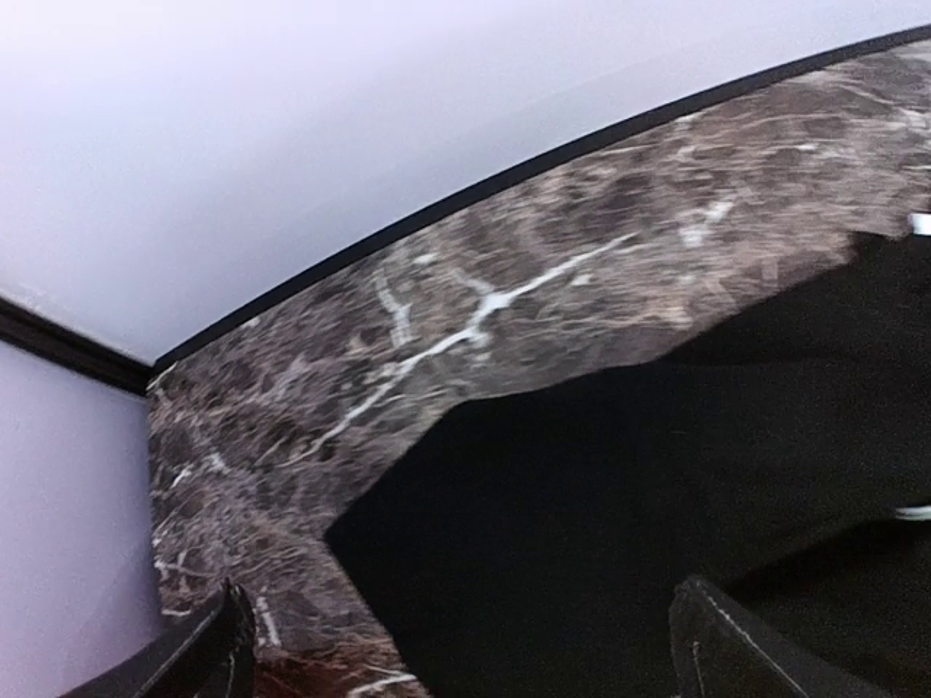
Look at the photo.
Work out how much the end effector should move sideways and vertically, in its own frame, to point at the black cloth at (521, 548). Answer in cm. Right 3.5 centimeters, down 12.0 centimeters
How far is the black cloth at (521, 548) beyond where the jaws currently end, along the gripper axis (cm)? 13.2 centimeters
